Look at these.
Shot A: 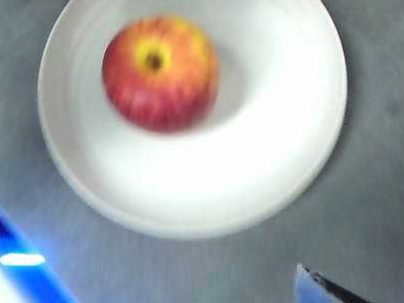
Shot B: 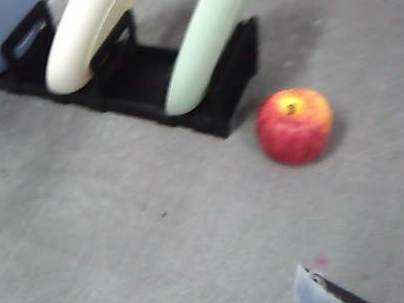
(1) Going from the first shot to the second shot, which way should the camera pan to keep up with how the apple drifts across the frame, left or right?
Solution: right
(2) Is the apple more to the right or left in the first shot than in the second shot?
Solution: left
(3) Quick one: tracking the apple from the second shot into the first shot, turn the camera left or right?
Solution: left
